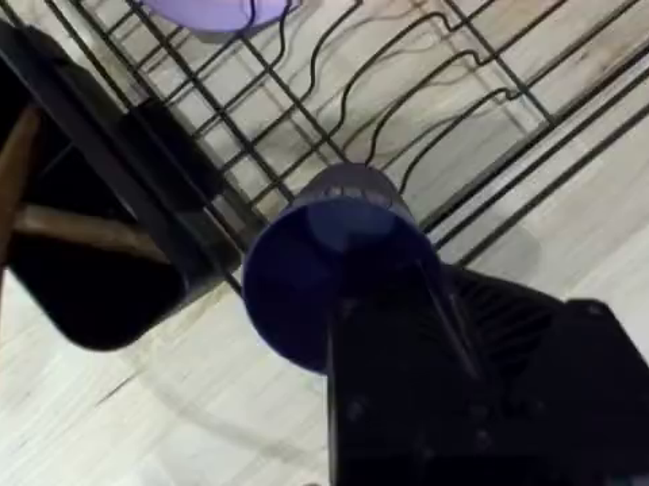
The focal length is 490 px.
Input: Does the point at x=185, y=274 lie beyond 14 centimeters of the camera? (Y/N)
Output: Y
Input: Give me the range from the camera to the point at x=628, y=99. Reply in plain English.
Output: The depth is 31.1 centimeters.
Input: Is the point at x=380, y=111 more remote from the camera than the point at x=79, y=127? (Y/N)
Output: Y
